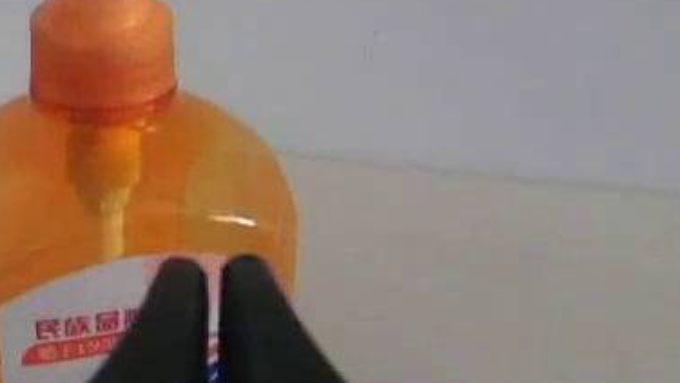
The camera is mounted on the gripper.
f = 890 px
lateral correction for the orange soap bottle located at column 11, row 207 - left
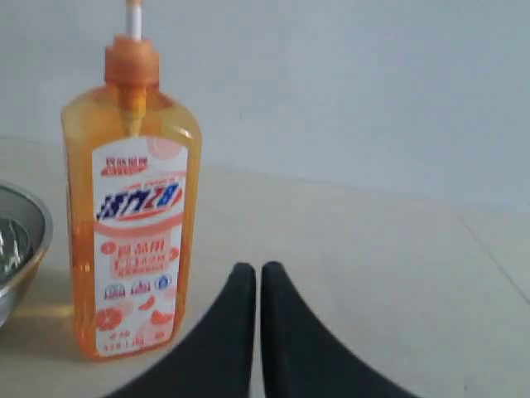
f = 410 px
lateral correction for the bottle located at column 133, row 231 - left
